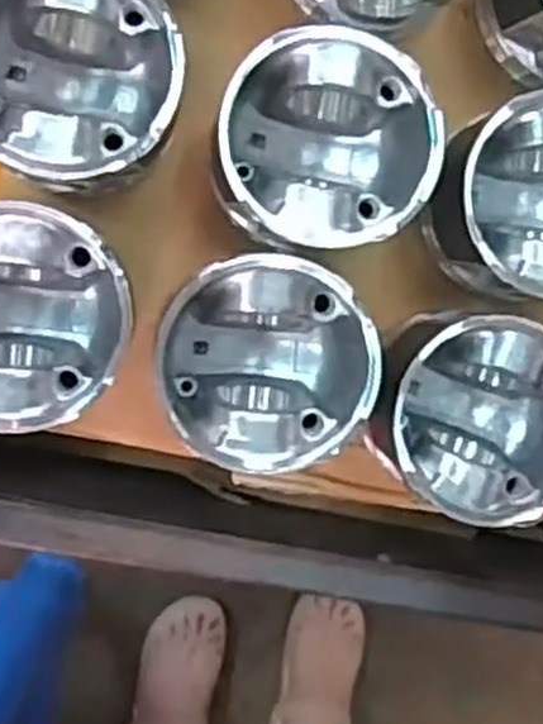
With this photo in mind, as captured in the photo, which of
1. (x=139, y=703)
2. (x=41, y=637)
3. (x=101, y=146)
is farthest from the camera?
(x=139, y=703)

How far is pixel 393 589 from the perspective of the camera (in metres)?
0.487

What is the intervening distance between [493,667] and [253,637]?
0.317m

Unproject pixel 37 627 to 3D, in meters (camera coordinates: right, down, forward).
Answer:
(-0.229, 0.259, 0.952)

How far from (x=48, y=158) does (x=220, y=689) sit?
3.000 feet

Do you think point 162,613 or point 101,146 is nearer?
point 101,146

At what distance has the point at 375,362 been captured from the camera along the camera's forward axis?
40.0cm

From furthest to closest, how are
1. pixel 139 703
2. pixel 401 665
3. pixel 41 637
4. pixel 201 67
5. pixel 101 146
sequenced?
pixel 401 665
pixel 139 703
pixel 41 637
pixel 201 67
pixel 101 146

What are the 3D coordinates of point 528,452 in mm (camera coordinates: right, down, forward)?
(123, 43, 449)

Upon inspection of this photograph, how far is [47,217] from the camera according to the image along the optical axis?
37.9 cm

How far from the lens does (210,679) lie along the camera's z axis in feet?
3.690

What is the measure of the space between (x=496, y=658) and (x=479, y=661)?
0.023 m

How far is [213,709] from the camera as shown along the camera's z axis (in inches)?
46.17

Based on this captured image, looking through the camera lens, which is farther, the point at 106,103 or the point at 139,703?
the point at 139,703

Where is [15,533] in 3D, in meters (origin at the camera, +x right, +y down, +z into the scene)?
(-0.122, 0.082, 0.464)

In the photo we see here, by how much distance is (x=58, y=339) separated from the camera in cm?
43.3

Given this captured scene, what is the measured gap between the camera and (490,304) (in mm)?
484

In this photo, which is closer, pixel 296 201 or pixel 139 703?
pixel 296 201

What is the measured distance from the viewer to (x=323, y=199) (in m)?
0.406

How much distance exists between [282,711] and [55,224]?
87.9cm

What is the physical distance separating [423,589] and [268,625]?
70.1cm

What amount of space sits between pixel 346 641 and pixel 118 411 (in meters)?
0.737

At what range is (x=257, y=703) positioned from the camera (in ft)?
3.805
